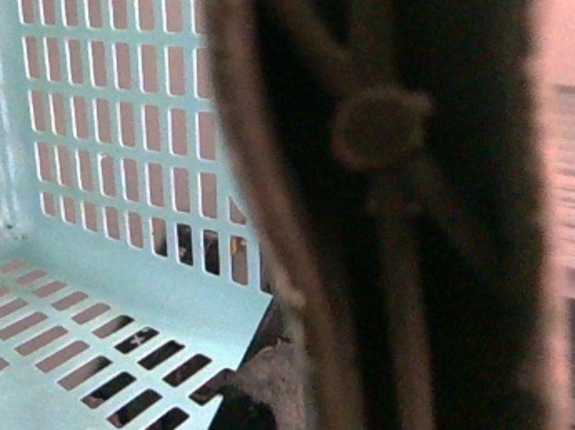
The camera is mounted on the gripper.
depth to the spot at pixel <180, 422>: 0.25 metres
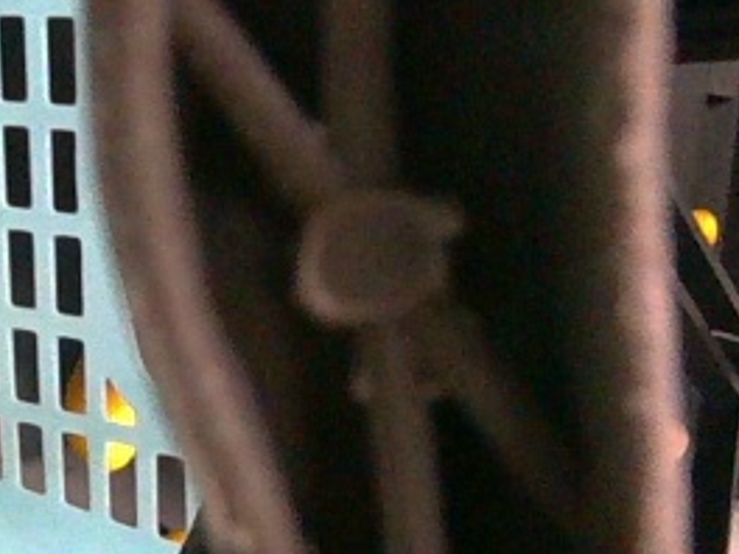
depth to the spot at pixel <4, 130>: 0.27 metres
